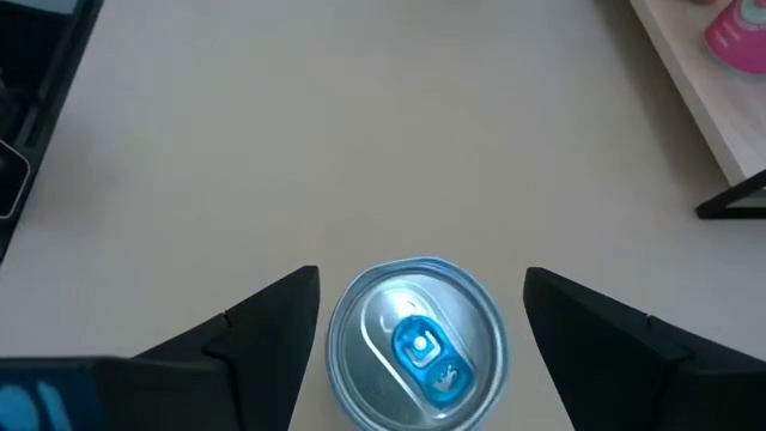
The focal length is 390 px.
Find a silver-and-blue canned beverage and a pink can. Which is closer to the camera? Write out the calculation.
Silver-and-blue canned beverage: pixel (419, 359), depth ≈ 9.8 cm
Pink can: pixel (735, 35), depth ≈ 31.0 cm
Compare the depths: 9.8 < 31.0
Closer: silver-and-blue canned beverage
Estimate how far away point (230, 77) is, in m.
0.324
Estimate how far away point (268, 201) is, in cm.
27.1
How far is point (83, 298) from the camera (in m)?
0.219
